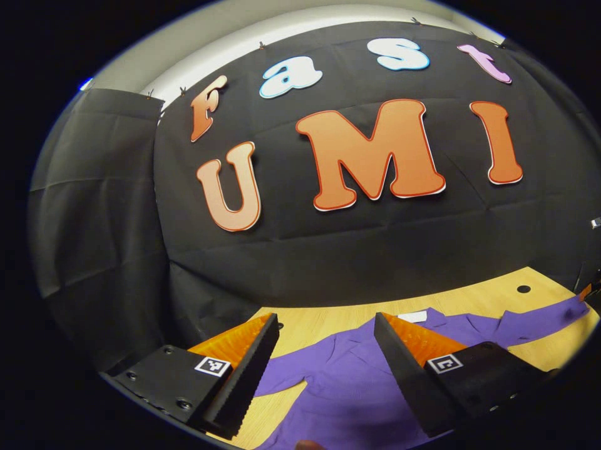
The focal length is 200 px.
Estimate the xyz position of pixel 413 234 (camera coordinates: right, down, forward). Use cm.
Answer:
(32.9, 3.1, 51.9)

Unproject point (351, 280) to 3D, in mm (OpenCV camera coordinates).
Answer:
(171, 217, 641)

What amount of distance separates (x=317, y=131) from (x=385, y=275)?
0.555 metres

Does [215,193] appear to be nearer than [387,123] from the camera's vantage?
No

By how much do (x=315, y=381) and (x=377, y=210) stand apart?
0.547m

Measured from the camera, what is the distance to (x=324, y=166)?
546 millimetres

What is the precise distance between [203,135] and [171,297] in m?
0.893

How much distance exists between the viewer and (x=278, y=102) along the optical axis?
554mm

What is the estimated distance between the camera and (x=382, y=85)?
1.323 ft

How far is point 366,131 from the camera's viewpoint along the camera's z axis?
1.547 ft

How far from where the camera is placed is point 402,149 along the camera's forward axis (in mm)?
446

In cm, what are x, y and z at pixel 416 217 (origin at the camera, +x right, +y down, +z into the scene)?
(32.6, -2.6, 50.0)

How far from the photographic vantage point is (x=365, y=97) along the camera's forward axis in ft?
1.463

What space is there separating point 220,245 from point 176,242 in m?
0.296

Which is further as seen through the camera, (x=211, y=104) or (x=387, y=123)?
(x=211, y=104)

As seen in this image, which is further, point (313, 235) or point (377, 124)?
point (313, 235)

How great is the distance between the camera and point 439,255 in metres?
0.508

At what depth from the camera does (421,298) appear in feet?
1.897

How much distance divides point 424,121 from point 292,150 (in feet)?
1.303

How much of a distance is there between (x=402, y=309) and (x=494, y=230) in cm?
42.9

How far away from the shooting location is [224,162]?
68.7 cm
